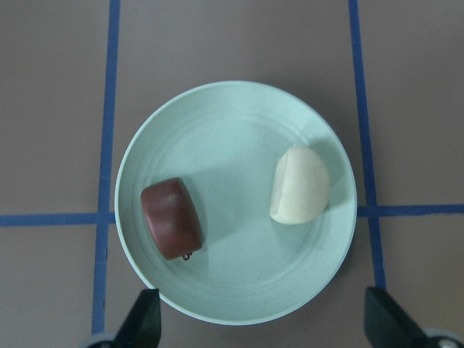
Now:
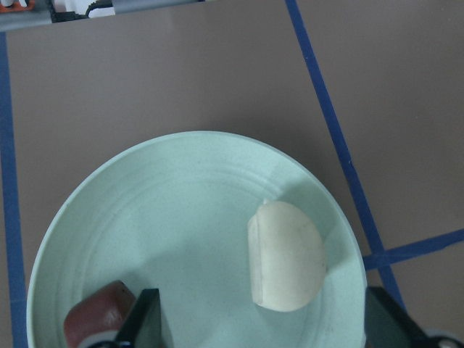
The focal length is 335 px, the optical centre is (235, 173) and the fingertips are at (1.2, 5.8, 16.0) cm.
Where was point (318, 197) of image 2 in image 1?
[335, 152]
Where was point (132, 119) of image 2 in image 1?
[204, 65]
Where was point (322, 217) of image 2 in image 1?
[334, 168]
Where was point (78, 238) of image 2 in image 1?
[155, 143]
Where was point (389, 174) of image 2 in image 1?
[396, 149]
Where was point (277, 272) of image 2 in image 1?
[292, 194]
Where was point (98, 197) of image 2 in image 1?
[174, 117]
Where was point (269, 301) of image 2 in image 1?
[282, 213]
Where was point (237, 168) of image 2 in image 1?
[278, 118]
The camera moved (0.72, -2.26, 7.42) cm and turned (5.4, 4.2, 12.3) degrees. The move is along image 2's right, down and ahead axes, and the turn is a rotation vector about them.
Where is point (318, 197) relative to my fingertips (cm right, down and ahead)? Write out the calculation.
In image 1: (335, 152)
Lens distortion: small
Without the rotation = (335, 152) rotated by (-5.4, -4.2, -12.3) degrees = (305, 166)
Disparity in y = 166 - 197 = -31 px
Pixels from centre = 166 - 173 = -7 px
Depth = (focal length * move down - pixels from centre * move ahead) / disparity = (335 * (-2.26) - (-7) * 7.42) / (-31) = (-757.1 - (-51.94)) / (-31) = -705.16 / (-31) = 22.7 cm
Right of the camera = (x - centre x) * depth / focal length = (318 - 235) * 22.7 / 335 = 5.6 cm
Down from the camera = (y - centre y) * depth / focal length = (197 - 173) * 22.7 / 335 = 1.6 cm
Offset = (right, down, depth) - fingertips = (5.6, 1.6, 22.7) - (1.2, 5.8, 16.0) = (4.4, -4.2, 6.7) cm
If I closed now, would that point be between the fingertips? no
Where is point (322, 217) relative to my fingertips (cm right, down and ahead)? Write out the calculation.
In image 1: (334, 168)
Lens distortion: small
Without the rotation = (334, 168) rotated by (-5.4, -4.2, -12.3) degrees = (308, 181)
Disparity in y = 181 - 217 = -36 px
Pixels from centre = 181 - 173 = 8 px
Depth = (focal length * move down - pixels from centre * move ahead) / disparity = (335 * (-2.26) - 8 * 7.42) / (-36) = (-757.1 - 59.36) / (-36) = -816.46 / (-36) = 22.7 cm
Right of the camera = (x - centre x) * depth / focal length = (322 - 235) * 22.7 / 335 = 5.9 cm
Down from the camera = (y - centre y) * depth / focal length = (217 - 173) * 22.7 / 335 = 3.0 cm
Offset = (right, down, depth) - fingertips = (5.9, 3.0, 22.7) - (1.2, 5.8, 16.0) = (4.7, -2.8, 6.7) cm
If I closed now, would that point be between the fingertips? no
